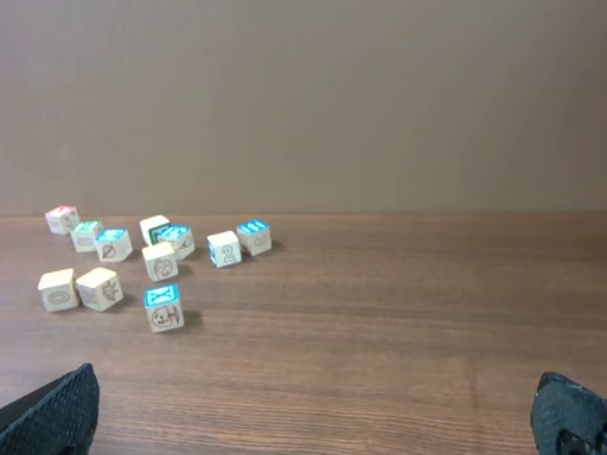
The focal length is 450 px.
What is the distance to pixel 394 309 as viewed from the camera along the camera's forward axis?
42.6cm

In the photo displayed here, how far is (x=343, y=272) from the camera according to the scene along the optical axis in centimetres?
49.5

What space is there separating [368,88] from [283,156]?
0.477ft

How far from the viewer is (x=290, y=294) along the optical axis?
46.4cm

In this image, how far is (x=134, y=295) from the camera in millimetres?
483

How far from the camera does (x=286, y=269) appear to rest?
51.0 cm

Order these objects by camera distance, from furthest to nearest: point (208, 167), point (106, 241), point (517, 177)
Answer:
point (208, 167), point (517, 177), point (106, 241)

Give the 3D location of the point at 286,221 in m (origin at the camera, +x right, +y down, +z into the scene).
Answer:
(-0.024, -0.008, 0.628)

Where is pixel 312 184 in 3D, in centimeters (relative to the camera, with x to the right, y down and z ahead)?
(1.3, -6.1, 63.7)

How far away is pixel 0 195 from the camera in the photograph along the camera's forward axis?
717 mm

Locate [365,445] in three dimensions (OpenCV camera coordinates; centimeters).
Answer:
(4.1, 14.3, 29.3)

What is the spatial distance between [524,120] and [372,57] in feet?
0.68

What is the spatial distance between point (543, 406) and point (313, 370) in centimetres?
28.4

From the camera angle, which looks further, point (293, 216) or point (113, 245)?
point (293, 216)

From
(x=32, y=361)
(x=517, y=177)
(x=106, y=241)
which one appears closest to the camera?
(x=32, y=361)

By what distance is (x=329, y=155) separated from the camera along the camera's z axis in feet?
2.01

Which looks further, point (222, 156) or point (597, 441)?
point (222, 156)

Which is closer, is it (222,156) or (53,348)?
(53,348)

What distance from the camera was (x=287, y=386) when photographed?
13.70 inches

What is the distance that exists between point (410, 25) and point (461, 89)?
0.10m

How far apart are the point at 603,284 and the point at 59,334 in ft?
1.74

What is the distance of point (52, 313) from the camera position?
1.513 feet

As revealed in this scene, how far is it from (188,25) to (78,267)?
32.7 cm
